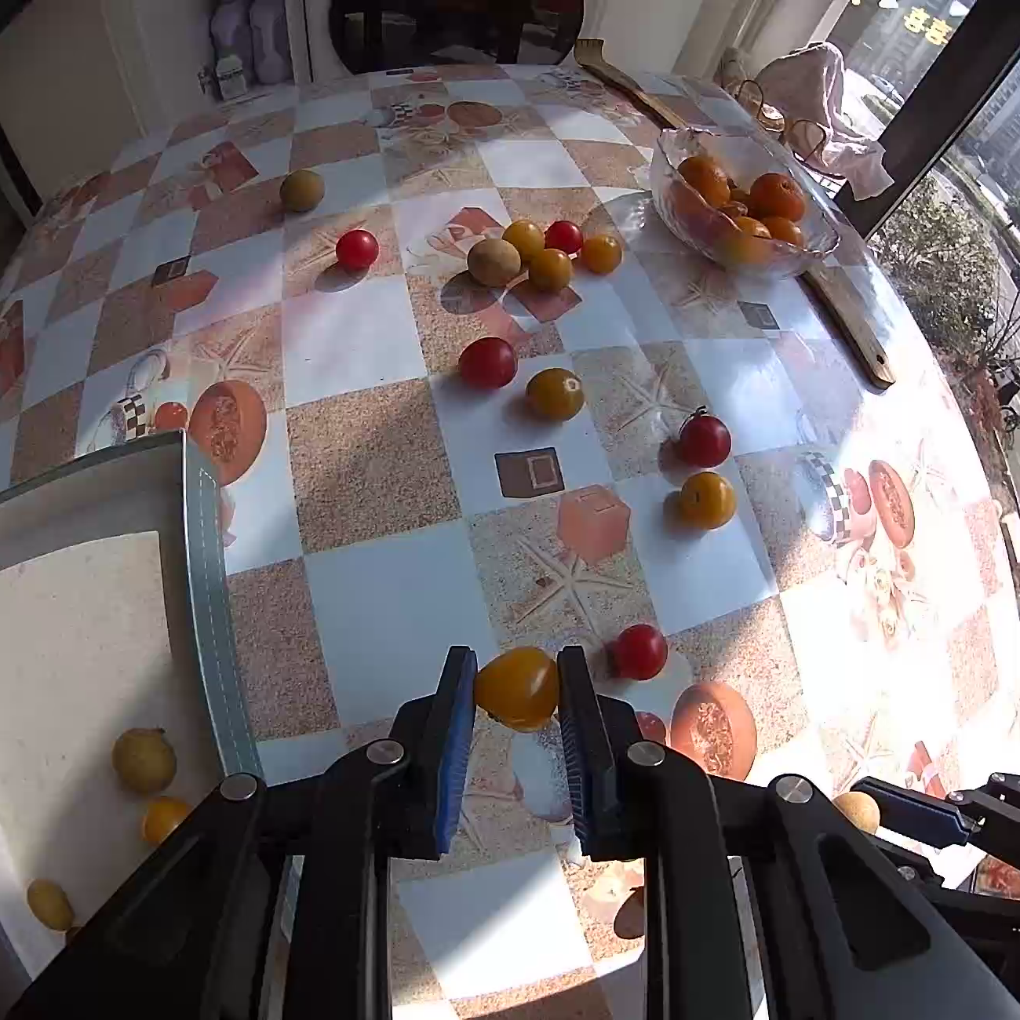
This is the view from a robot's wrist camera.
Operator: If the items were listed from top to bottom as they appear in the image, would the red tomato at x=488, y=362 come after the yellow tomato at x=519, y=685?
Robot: No.
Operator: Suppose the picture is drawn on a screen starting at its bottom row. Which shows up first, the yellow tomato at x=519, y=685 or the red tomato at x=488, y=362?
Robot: The yellow tomato.
